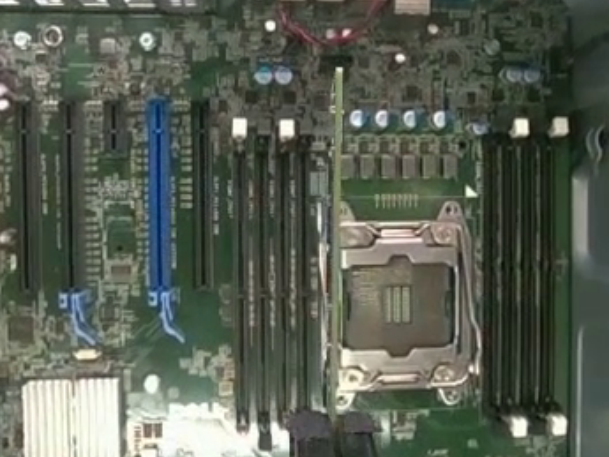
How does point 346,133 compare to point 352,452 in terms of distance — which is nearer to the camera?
point 352,452

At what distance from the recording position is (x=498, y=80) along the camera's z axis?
0.355 meters

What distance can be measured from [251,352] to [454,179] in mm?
134

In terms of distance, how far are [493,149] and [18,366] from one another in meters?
0.258

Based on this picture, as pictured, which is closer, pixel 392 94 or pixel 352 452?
pixel 352 452

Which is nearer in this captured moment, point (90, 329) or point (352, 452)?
point (352, 452)

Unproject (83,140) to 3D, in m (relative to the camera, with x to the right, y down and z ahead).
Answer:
(-0.107, -0.043, 0.334)

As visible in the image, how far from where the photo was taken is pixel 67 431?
0.330m

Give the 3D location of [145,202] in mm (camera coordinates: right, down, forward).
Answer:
(-77, -13, 339)

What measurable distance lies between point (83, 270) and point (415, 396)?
177mm

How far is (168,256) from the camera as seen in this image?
33.4cm

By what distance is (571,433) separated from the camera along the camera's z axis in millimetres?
364

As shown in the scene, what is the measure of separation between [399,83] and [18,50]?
18.7 cm

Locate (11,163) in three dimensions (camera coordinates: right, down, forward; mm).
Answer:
(-140, -31, 330)

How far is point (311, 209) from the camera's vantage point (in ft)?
1.137

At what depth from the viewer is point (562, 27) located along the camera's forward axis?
35.8 cm

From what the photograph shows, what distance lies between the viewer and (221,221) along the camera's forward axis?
343 millimetres

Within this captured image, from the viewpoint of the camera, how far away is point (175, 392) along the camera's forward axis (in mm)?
344

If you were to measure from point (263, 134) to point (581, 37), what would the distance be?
0.550 ft

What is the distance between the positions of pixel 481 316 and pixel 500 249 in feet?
0.117

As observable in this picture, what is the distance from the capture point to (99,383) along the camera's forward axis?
1.094ft
